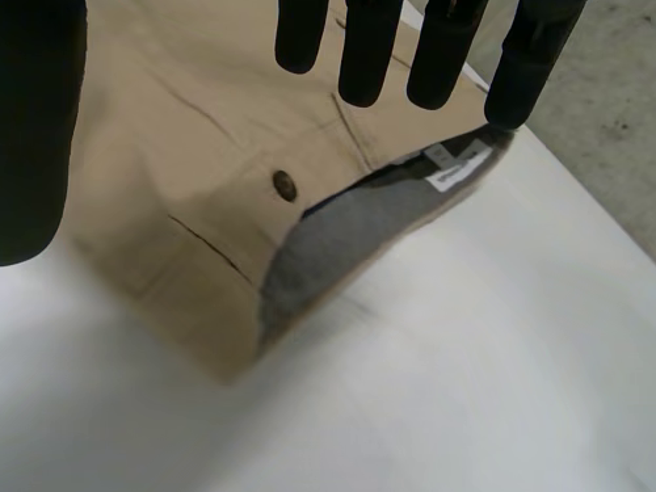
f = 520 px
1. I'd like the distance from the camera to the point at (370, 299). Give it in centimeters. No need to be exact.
28 centimeters
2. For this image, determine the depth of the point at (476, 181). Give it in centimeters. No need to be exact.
46 centimeters
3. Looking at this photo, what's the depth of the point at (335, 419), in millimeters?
226 millimeters
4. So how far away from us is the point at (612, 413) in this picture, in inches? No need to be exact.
14 inches
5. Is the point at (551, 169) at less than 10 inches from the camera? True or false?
false
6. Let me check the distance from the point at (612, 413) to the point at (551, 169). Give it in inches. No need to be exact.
14 inches
